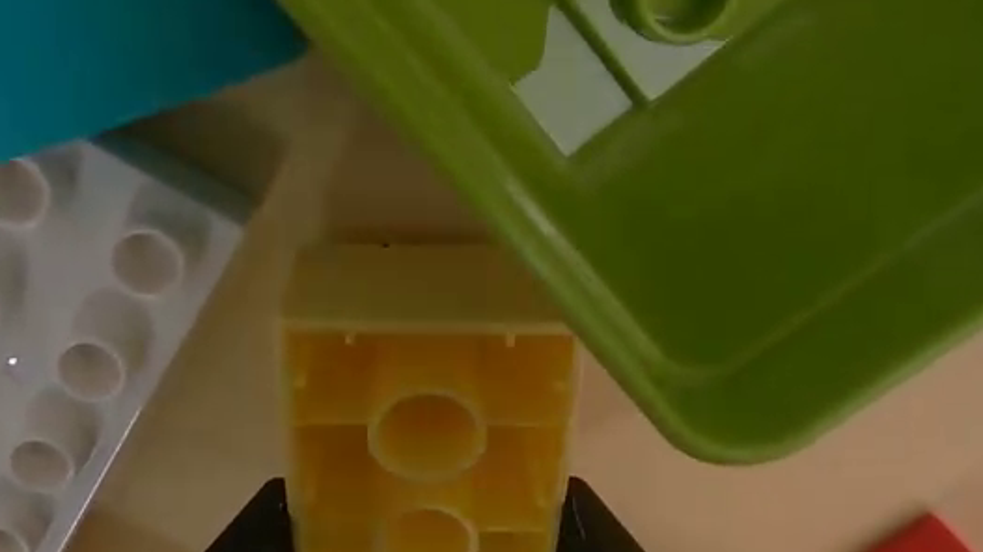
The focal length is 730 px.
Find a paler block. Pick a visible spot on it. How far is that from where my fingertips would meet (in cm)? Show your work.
Where the fingertips would meet: at (417, 521), depth ≈ 9.5 cm
Paler block: at (428, 353), depth ≈ 7.8 cm
Ahead = object depth - fingertip depth = 7.8 - 9.5 = -1.7 cm
Right of the fingertips ≈ 0.1 cm
Down from the fingertips ≈ -2.4 cm
Total distance = √(ahead² + right² + down²) = √((-1.7)² + 0.1² + (-2.4)²) = 2.9 cm
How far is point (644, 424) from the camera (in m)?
0.108
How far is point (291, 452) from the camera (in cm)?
8.1
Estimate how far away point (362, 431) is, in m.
0.085
